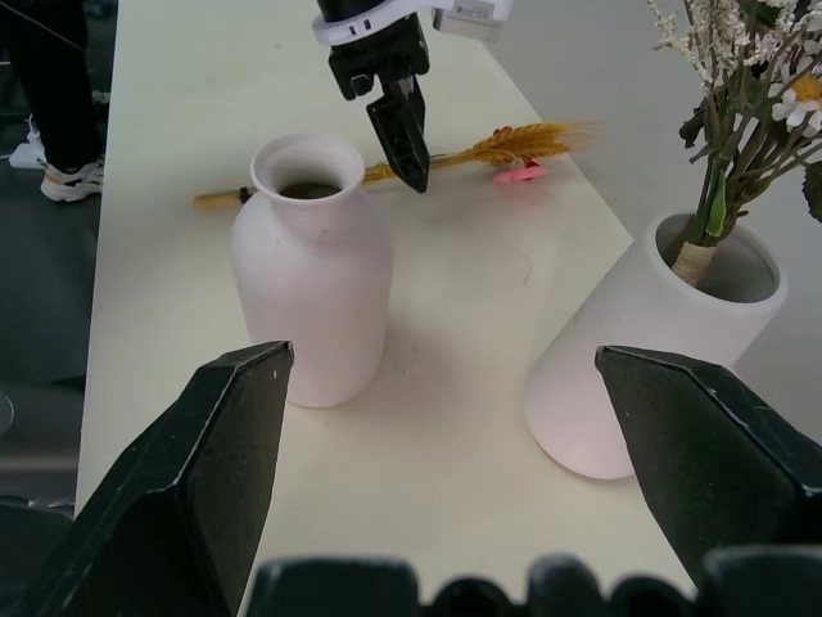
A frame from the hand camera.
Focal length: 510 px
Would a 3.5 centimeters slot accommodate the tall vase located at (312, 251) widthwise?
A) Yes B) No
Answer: B) No
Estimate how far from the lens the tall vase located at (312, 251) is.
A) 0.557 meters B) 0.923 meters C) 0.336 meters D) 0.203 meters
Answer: D) 0.203 meters
